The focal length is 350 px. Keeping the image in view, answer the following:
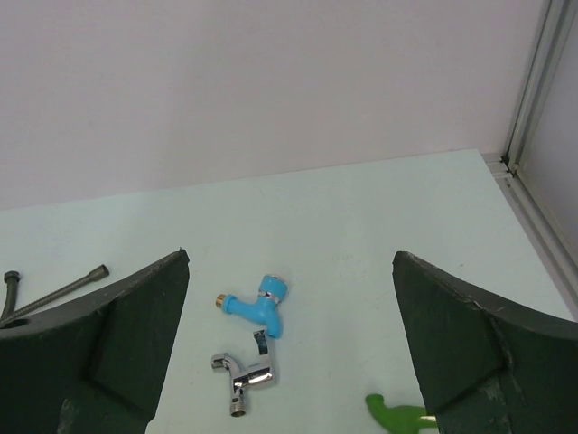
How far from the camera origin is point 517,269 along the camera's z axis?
0.478 m

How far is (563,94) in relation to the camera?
0.513m

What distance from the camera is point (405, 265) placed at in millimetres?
136

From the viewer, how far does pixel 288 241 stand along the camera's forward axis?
1.928 ft

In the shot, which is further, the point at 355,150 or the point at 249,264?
the point at 355,150

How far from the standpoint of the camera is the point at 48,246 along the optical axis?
2.254ft

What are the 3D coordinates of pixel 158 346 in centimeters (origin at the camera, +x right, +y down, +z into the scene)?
(-4.5, 4.3, 11.7)

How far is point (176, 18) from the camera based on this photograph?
0.521 metres

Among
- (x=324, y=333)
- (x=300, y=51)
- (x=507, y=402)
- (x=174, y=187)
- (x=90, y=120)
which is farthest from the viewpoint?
(x=174, y=187)

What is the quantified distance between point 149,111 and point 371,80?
39.4cm

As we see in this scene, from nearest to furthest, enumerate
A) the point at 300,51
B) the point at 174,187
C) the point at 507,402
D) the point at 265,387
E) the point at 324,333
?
1. the point at 507,402
2. the point at 265,387
3. the point at 324,333
4. the point at 300,51
5. the point at 174,187

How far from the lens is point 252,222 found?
0.634m

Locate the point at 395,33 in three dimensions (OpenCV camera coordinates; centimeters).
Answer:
(15.4, -28.1, 52.8)

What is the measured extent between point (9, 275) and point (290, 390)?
56.3cm

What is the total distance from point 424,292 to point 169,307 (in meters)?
0.089

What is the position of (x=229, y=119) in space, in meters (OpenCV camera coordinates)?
(-0.115, -0.181, 0.644)

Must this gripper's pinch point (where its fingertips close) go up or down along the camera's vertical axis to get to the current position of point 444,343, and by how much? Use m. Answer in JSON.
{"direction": "down", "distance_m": 0.018}

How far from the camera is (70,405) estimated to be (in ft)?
0.242

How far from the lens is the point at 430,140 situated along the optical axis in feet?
2.178

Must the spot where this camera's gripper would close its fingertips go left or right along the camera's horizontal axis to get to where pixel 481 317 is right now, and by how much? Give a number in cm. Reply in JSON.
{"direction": "right", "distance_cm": 4.5}

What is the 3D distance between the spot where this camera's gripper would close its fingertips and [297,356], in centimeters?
34.0

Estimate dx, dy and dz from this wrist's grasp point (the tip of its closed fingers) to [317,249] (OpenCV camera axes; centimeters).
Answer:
(4.0, 3.1, 41.7)

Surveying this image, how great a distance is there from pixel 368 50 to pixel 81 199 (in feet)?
2.195

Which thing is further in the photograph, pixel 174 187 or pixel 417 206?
pixel 174 187

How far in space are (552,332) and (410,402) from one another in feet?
1.247

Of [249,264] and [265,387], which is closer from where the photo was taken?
[265,387]

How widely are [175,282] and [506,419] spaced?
0.110 metres
